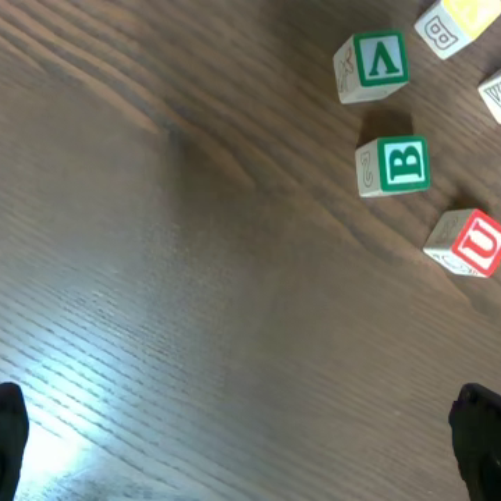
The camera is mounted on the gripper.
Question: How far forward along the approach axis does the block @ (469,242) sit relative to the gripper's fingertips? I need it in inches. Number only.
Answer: 6

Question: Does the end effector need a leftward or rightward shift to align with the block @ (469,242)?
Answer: right

